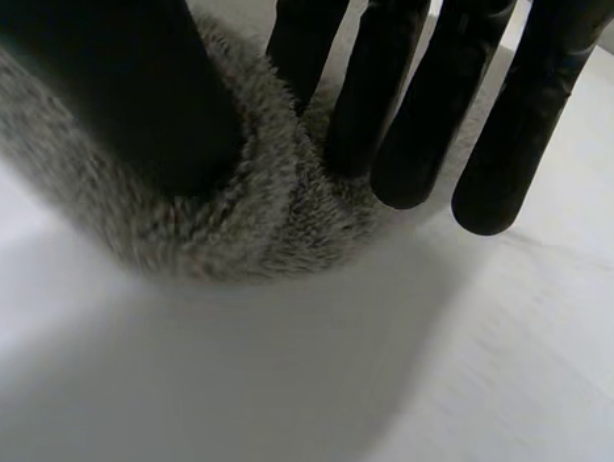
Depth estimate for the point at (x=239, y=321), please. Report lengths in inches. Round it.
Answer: 5in
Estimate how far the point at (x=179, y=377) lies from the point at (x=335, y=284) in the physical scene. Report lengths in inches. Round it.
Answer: 2in
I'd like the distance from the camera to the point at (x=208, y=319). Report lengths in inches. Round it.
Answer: 5in
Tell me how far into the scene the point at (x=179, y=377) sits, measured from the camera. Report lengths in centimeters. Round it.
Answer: 11cm
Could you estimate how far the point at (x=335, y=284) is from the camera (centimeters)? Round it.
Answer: 14cm
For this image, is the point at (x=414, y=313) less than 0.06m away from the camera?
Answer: no
